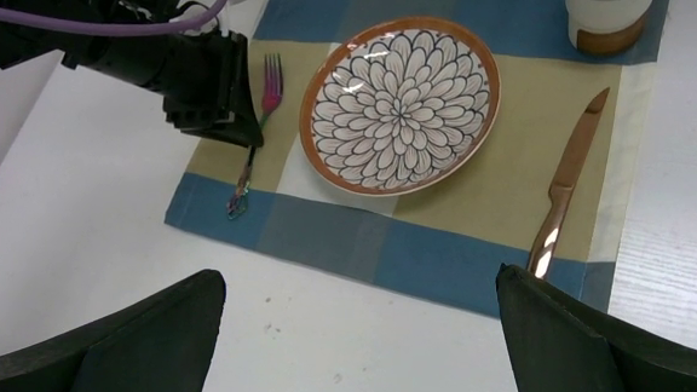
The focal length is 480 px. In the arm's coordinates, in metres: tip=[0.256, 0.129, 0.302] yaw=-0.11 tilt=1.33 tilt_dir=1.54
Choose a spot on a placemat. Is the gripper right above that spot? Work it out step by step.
Placemat: pixel (435, 243)
Where the gripper would land: (481, 377)
Offset right in the image ≈ -0.029 m
Offset up in the image ≈ 0.118 m
Image right, in the arm's axes = (cos(yaw), sin(yaw)) = (cos(-0.11), sin(-0.11)) = (0.994, -0.110)
Image up, in the arm's axes = (-sin(yaw), cos(yaw)) = (0.110, 0.994)
Move = offset right · image right + offset up · image up = -0.029 · (0.994, -0.110) + 0.118 · (0.110, 0.994) = (-0.016, 0.120) m
New position = tip + move = (0.256, 0.129) + (-0.016, 0.120) = (0.240, 0.249) m
Length of the move = √((-0.016)² + 0.120²) = 0.121 m
Lined up (within 0.02 m)? 0.121 ≥ 0.02, so no
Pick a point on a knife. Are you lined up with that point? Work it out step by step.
Knife: pixel (574, 157)
Where the gripper would land: (481, 377)
Offset right in the image ≈ 0.102 m
Offset up in the image ≈ 0.180 m
Image right, in the arm's axes = (cos(yaw), sin(yaw)) = (cos(-0.11), sin(-0.11)) = (0.994, -0.110)
Image up, in the arm's axes = (-sin(yaw), cos(yaw)) = (0.110, 0.994)
Move = offset right · image right + offset up · image up = 0.102 · (0.994, -0.110) + 0.180 · (0.110, 0.994) = (0.121, 0.168) m
New position = tip + move = (0.256, 0.129) + (0.121, 0.168) = (0.377, 0.297) m
Length of the move = √(0.121² + 0.168²) = 0.207 m
Lined up (within 0.02 m)? 0.207 ≥ 0.02, so no
